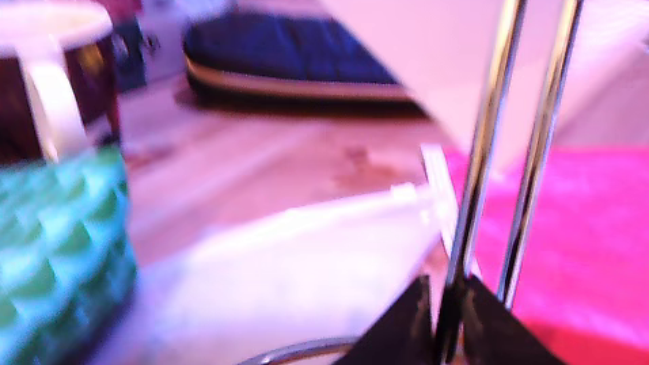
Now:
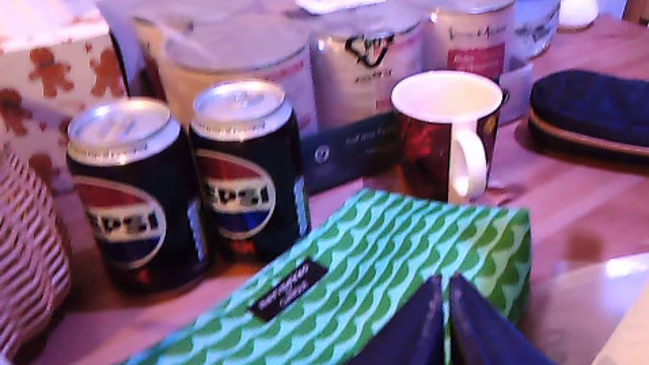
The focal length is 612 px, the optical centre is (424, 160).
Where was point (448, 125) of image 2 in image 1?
[13, 61]
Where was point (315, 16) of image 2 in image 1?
out of view
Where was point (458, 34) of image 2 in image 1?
out of view
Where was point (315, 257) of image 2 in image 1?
out of view
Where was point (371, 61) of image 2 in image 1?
out of view
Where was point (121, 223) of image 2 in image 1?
out of view
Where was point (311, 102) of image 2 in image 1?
out of view
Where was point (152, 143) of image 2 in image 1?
out of view
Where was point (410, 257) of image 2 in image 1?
out of view
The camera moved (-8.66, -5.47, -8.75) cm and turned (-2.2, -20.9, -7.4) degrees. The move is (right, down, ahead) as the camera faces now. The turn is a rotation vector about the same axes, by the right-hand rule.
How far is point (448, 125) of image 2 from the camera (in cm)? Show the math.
Same point in image 1: (13, 61)
Lens distortion: small
Without the rotation = (13, 61) rotated by (2.2, 20.9, 7.4) degrees = (295, 21)
Shift in x = 295 - 448 = -153 px
Pixels from centre = 295 - 424 = -129 px
Depth = (focal length * move right - pixels from centre * move ahead) / shift = (612 * (-8.66) - (-129) * (-8.75)) / (-153) = (-5299.92 - 1128.75) / (-153) = -6428.67 / (-153) = 42.0 cm
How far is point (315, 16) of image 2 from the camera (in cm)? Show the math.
Same point in image 1: out of view, so can't triangulate
Depth by eye ~ 49.1 cm
